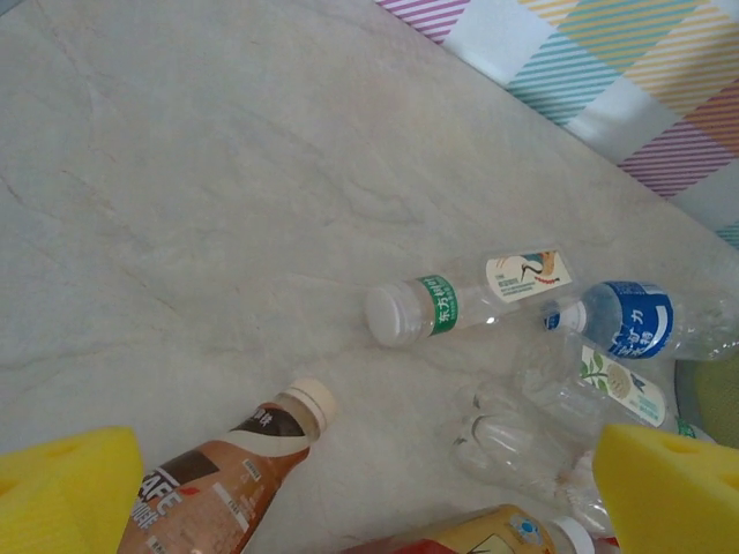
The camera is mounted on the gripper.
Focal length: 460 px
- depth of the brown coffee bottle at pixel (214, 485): 19.6 cm.
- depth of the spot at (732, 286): 53.9 cm.
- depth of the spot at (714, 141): 49.7 cm.
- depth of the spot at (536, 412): 33.4 cm.
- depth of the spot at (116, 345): 24.8 cm.
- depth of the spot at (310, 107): 37.8 cm.
